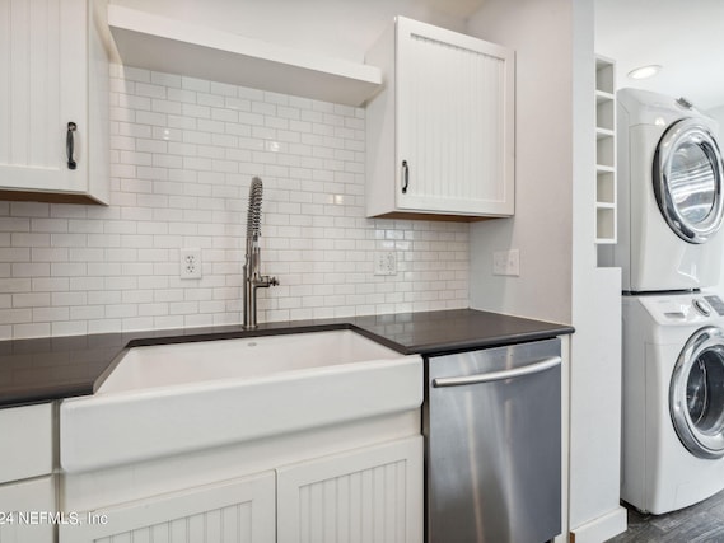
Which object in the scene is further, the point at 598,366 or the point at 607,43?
the point at 607,43

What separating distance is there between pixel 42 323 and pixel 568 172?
2.08 metres

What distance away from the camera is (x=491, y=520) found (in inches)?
51.3

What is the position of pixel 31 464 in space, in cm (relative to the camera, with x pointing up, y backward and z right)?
(-40, -82, -69)

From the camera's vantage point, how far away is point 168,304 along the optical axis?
1.55 meters

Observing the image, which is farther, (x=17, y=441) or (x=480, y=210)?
(x=480, y=210)

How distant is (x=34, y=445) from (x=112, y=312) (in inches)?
29.0

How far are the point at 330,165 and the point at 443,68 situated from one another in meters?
0.66

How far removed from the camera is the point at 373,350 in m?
1.41

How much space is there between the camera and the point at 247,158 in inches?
65.5

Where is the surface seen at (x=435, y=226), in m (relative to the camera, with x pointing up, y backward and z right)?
(0.24, -2.05, 0.40)

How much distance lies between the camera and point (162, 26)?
4.23 feet

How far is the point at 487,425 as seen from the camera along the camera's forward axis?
128cm

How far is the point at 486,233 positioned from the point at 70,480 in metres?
1.86

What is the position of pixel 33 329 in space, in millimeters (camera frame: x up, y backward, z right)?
(-207, -1383, -1162)

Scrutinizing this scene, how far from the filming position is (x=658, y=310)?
171 centimetres

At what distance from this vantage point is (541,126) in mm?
1656

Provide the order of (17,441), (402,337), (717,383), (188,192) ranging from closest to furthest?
1. (17,441)
2. (402,337)
3. (188,192)
4. (717,383)

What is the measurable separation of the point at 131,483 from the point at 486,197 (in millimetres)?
1645

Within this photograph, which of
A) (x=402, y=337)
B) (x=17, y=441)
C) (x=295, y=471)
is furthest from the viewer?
(x=402, y=337)

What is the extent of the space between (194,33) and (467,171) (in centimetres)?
119

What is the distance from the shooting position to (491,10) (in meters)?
1.92

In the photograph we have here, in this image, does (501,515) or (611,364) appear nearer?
(501,515)
